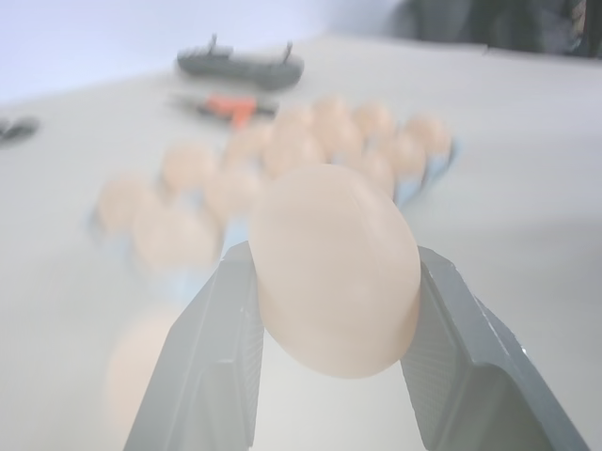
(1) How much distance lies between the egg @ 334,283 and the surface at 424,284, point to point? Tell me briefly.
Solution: Around 1.9cm, point to point.
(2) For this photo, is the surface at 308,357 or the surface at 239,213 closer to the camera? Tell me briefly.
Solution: The surface at 308,357 is the nearer one.
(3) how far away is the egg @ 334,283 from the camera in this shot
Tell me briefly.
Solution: The depth is 7.1cm.
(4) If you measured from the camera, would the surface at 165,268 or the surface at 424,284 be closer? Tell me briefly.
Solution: The closer one is the surface at 424,284.
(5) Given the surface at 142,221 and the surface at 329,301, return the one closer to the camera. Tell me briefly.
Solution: It looks like the surface at 329,301 is nearer.
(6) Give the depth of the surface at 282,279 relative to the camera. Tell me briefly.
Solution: Depth: 7.5cm.
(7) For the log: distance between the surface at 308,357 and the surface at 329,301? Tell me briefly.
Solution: About 1.4cm apart.
